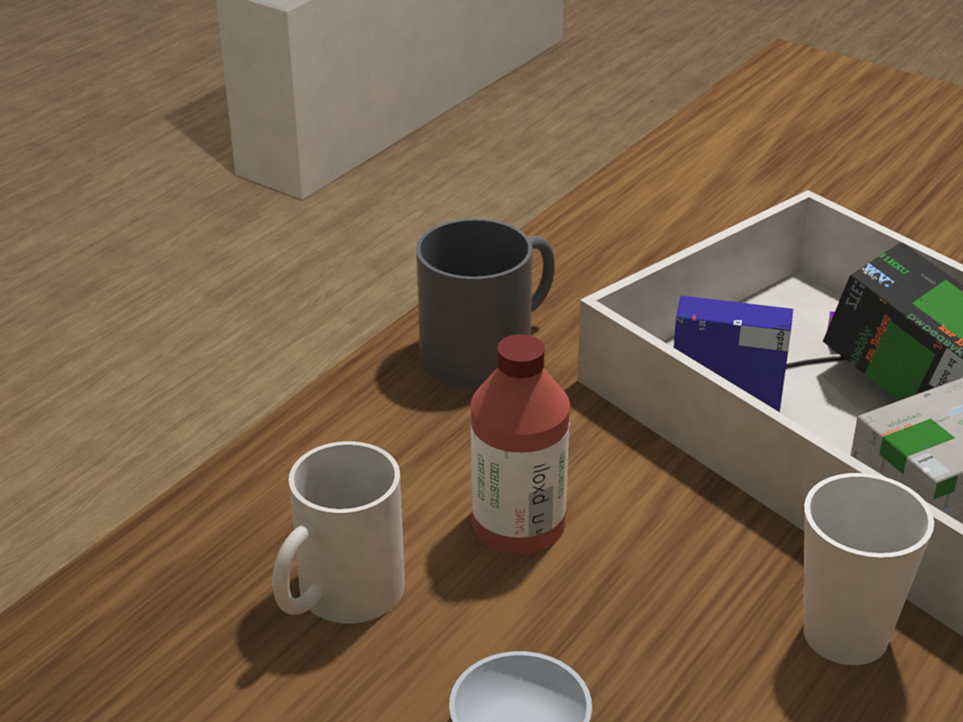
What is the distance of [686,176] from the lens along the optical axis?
4.752ft

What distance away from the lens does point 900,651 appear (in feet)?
3.109

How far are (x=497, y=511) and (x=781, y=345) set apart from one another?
252mm

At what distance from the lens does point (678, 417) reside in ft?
3.607

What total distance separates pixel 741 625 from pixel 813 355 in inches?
12.13

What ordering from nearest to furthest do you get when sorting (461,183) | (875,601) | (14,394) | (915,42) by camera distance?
(875,601) → (14,394) → (461,183) → (915,42)

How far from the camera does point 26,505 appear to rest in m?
2.116

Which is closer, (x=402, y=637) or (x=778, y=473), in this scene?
(x=402, y=637)

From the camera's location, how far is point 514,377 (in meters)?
0.958

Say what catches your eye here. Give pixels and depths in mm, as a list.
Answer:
- mug (475,304): 1128 mm

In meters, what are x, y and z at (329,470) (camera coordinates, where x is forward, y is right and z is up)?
(0.977, -0.098, -0.071)

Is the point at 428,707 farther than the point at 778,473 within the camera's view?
No

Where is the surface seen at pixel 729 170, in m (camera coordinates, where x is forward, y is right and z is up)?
(1.458, 0.239, 0.183)

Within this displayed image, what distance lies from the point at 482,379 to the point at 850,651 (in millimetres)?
366

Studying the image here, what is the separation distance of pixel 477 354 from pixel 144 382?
4.289ft

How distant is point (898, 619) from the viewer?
97.0 cm

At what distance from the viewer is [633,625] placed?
967 millimetres

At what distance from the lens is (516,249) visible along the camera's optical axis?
3.872ft
